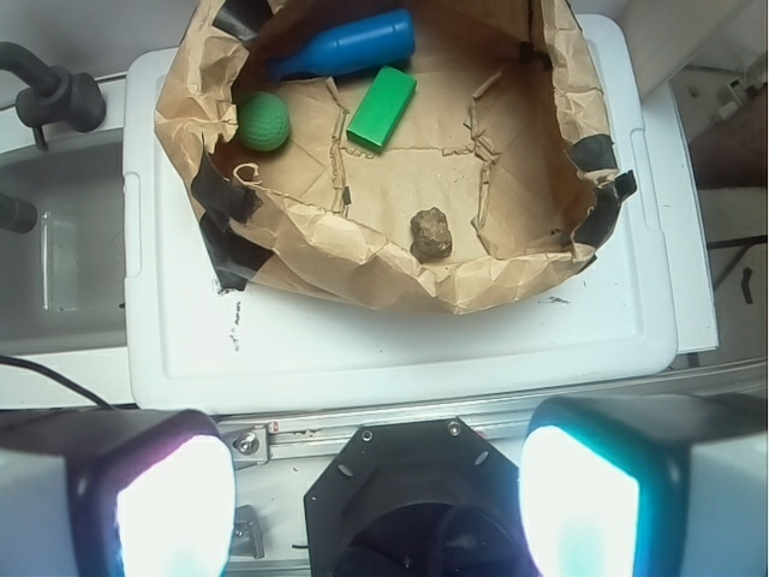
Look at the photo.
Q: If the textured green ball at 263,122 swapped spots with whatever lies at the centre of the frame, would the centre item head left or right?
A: Left.
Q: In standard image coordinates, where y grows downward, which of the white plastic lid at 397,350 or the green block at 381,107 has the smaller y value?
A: The green block.
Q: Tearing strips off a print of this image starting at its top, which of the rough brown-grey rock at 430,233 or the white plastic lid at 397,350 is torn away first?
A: The rough brown-grey rock.
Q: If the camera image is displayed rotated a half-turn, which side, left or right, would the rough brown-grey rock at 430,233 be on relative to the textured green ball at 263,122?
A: Left.
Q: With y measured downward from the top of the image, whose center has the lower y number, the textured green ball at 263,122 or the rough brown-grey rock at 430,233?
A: The textured green ball.
